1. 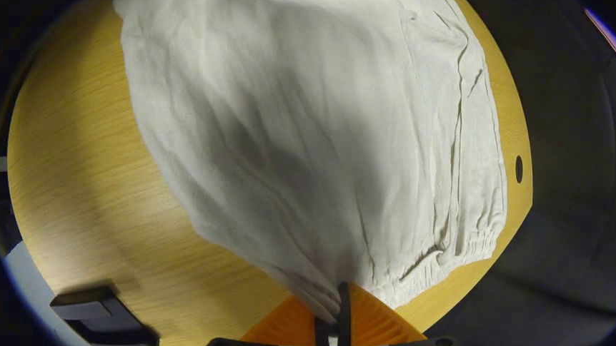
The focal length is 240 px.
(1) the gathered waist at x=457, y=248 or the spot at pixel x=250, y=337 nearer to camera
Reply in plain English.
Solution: Measured from the camera, the closer of the gathered waist at x=457, y=248 and the spot at pixel x=250, y=337 is the spot at pixel x=250, y=337.
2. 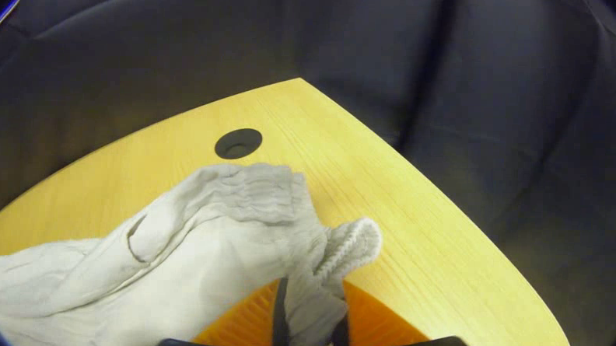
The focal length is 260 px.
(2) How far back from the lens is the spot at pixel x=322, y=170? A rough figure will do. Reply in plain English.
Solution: The camera is separated from the spot at pixel x=322, y=170 by 23 centimeters.
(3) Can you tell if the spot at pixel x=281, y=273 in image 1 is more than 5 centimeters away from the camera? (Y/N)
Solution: Y
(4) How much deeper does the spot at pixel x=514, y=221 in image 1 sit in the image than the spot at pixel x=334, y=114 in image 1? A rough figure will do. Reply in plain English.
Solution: The spot at pixel x=514, y=221 in image 1 is farther from the camera than the spot at pixel x=334, y=114 in image 1 by 16 centimeters.
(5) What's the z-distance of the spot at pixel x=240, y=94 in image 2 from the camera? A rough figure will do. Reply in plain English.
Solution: Seen from the camera, the spot at pixel x=240, y=94 in image 2 lies at a depth of 36 centimeters.
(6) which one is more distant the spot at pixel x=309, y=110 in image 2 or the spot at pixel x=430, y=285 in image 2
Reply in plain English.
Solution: Of the spot at pixel x=309, y=110 in image 2 and the spot at pixel x=430, y=285 in image 2, the camera is farther from the spot at pixel x=309, y=110 in image 2.
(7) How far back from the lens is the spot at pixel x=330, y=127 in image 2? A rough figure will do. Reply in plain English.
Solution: The spot at pixel x=330, y=127 in image 2 lies at roughly 28 centimeters from the camera.
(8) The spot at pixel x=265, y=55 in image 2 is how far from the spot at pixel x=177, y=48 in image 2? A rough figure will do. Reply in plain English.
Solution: The vector from the spot at pixel x=177, y=48 in image 2 to the spot at pixel x=265, y=55 in image 2 has a length of 13 centimeters.
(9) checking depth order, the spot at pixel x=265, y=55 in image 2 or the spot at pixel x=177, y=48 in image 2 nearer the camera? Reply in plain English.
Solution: From the camera's viewpoint, the closer of the spot at pixel x=265, y=55 in image 2 and the spot at pixel x=177, y=48 in image 2 is the spot at pixel x=177, y=48 in image 2.
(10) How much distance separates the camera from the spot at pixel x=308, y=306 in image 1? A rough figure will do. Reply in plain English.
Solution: The spot at pixel x=308, y=306 in image 1 has a depth from the camera of 10 centimeters.
